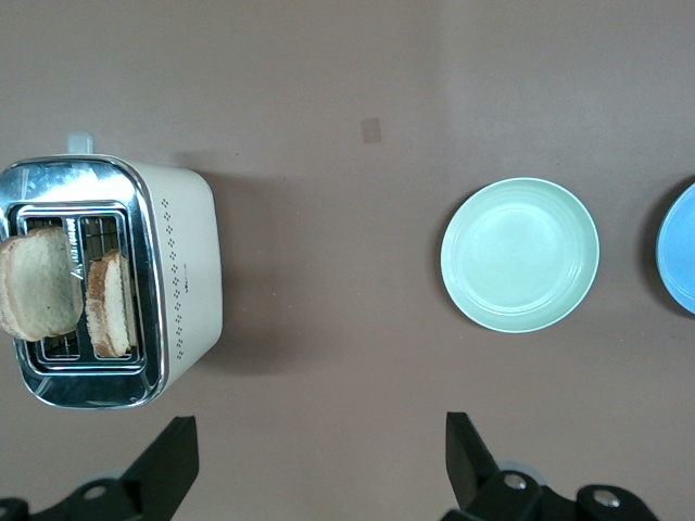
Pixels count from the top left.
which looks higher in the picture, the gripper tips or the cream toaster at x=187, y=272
The cream toaster at x=187, y=272 is higher in the picture.
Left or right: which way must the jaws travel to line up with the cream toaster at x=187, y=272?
Left, I think.
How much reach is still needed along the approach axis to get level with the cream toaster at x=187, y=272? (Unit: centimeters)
I'd say 29.3 cm.
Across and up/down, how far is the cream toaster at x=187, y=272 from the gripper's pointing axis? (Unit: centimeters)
It's 16.7 cm to the left and 2.8 cm up in the gripper's frame.
